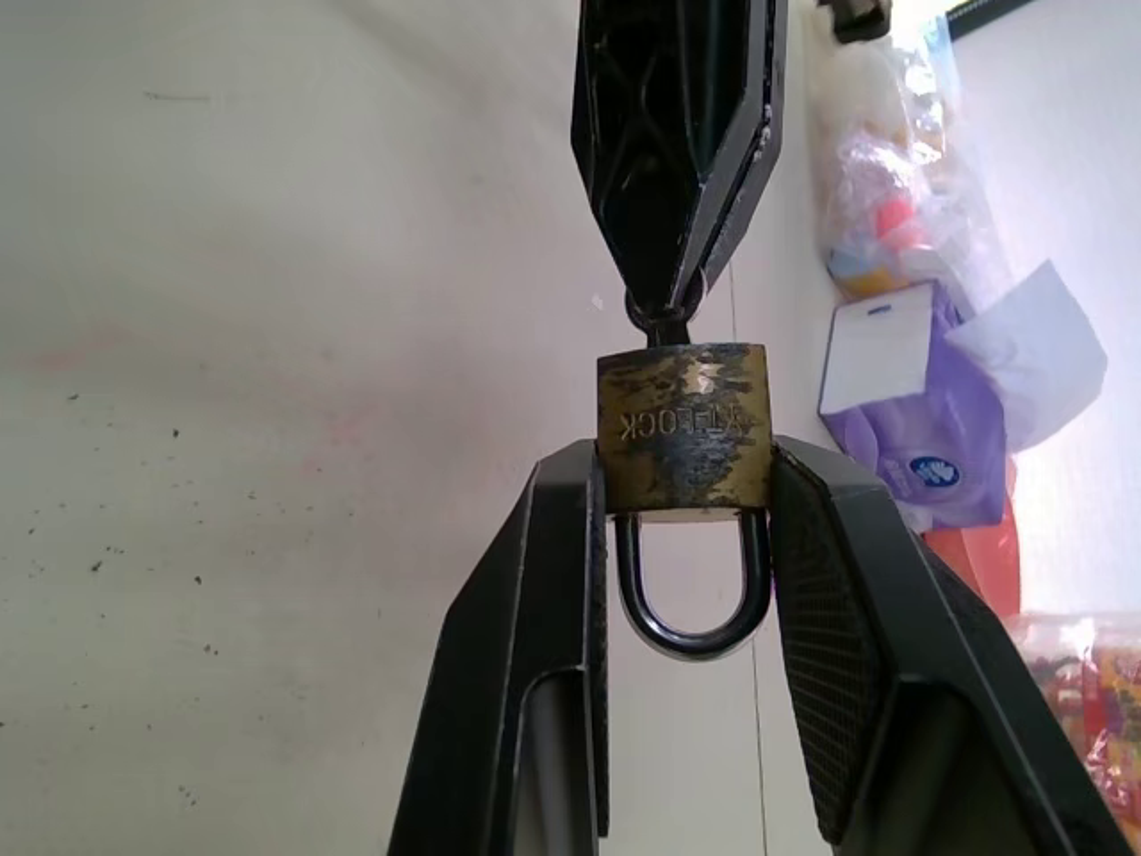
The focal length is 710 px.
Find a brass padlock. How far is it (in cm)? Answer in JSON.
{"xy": [683, 409], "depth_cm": 9.4}
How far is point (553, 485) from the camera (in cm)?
8.2
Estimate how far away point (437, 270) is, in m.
0.200
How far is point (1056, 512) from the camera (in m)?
0.650
